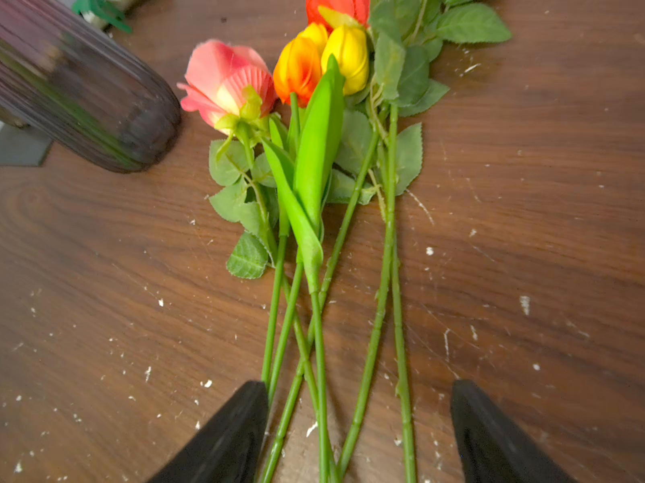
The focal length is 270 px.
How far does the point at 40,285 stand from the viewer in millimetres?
305

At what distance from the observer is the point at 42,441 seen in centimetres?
24.0

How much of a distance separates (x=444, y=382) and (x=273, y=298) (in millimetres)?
115

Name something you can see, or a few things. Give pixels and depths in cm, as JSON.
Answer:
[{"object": "yellow tulip", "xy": [348, 53], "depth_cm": 19.0}, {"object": "orange tulip", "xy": [297, 67], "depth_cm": 18.8}]

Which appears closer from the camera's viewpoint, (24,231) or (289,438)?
(289,438)

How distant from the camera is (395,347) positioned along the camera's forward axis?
0.517 feet

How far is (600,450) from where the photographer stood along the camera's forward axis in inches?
4.55

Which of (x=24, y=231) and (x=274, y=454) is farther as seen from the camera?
(x=24, y=231)

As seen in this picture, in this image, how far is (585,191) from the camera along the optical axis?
0.486 feet

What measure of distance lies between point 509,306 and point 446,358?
0.045 meters

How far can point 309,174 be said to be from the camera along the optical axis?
169mm

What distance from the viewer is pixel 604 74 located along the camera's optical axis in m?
0.163

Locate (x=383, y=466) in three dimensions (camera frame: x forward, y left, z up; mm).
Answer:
(146, -34, -115)

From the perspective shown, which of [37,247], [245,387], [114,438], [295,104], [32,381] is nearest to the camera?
[245,387]

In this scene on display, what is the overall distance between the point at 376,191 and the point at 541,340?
0.122 meters

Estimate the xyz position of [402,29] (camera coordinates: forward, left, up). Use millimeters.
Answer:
(175, -53, 130)

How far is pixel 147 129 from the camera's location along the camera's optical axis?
276mm

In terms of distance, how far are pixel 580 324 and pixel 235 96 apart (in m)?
0.266
